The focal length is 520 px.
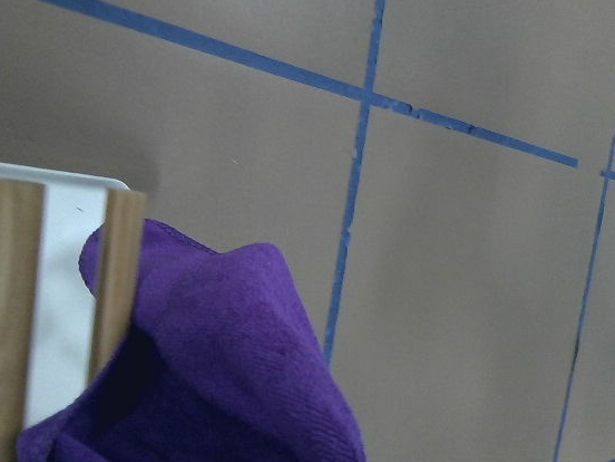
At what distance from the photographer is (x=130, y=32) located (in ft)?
0.974

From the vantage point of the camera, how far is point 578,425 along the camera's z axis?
68.7 centimetres

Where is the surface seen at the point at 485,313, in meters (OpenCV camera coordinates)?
(0.182, 0.084, 0.533)

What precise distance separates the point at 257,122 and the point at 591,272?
1.641 feet

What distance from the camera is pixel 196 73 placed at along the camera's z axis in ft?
1.058

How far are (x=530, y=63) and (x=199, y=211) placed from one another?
37.3cm

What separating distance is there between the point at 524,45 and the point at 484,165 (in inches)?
4.94

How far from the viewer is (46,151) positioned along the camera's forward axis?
0.282 metres

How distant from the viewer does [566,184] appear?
58.3 cm

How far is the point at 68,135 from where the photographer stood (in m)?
0.287

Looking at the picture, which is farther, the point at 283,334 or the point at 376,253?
the point at 376,253

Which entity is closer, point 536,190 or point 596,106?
point 536,190

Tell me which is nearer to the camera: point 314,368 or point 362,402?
point 314,368

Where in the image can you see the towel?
[217,385]

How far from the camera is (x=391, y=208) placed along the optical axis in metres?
0.436

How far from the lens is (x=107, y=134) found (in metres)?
0.299

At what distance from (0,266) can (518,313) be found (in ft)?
1.727

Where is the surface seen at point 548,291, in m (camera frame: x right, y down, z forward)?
(0.276, 0.070, 0.596)
